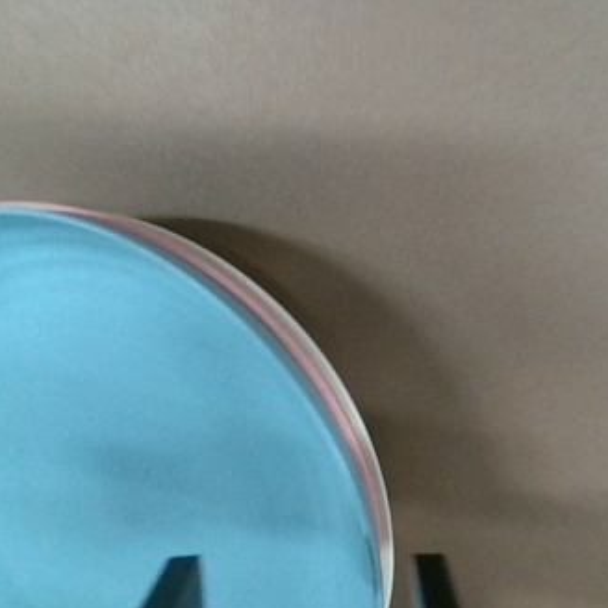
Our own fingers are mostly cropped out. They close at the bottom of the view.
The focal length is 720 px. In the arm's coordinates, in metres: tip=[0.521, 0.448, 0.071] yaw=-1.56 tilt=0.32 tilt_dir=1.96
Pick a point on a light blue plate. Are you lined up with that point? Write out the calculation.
Light blue plate: pixel (50, 410)
Going straight down, the gripper lands at: (355, 509)
Gap right in the picture ≈ -0.102 m
Gap up in the picture ≈ 0.018 m
Picture right, in the arm's axes = (cos(yaw), sin(yaw)) = (cos(-1.56), sin(-1.56)) = (0.011, -1.000)
Picture up, in the arm's axes = (-sin(yaw), cos(yaw)) = (1.000, 0.011)
Move = gap right * picture right + gap up * picture up = -0.102 * (0.011, -1.000) + 0.018 * (1.000, 0.011) = (0.017, 0.102) m
Target = tip + move = (0.521, 0.448) + (0.017, 0.102) = (0.538, 0.550) m
Distance to move = sqrt(0.017^2 + 0.102^2) = 0.103 m
Lined up (within 0.02 m)? 0.103 >= 0.02, so no
